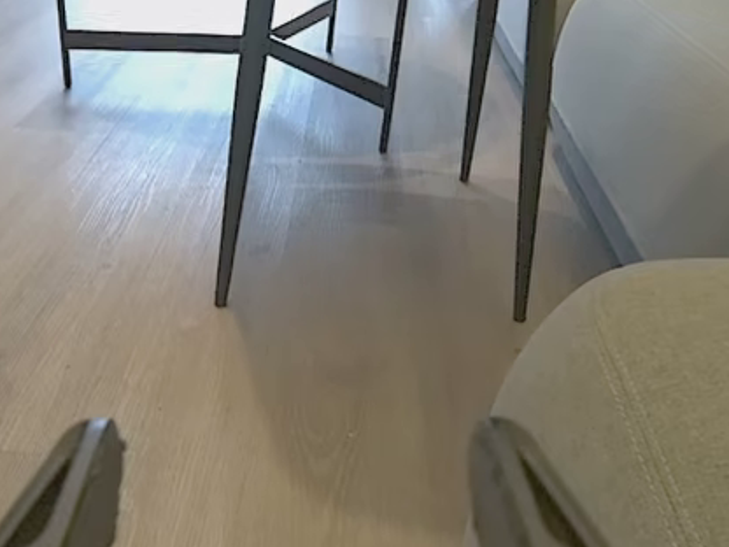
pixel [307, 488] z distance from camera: 821 millimetres
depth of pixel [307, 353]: 1028 millimetres
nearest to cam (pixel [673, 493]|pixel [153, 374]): pixel [673, 493]
